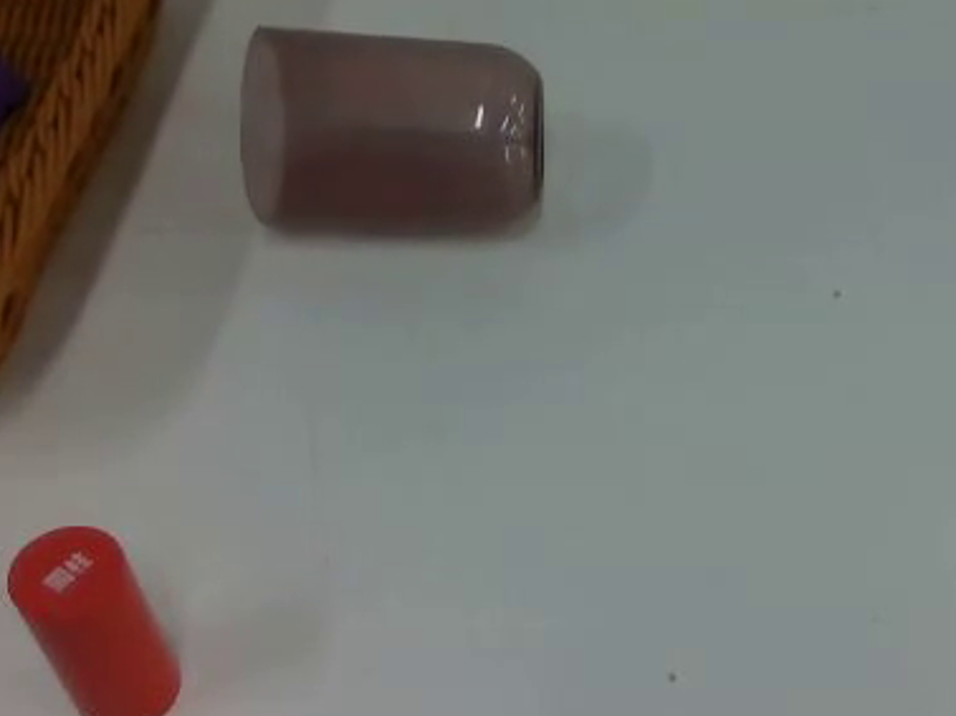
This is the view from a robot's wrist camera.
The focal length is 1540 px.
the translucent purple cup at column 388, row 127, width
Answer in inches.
4.0 inches or so.
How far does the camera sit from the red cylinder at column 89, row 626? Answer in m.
0.386 meters or so.
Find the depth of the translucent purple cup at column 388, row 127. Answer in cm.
It's roughly 51.5 centimeters from the lens.
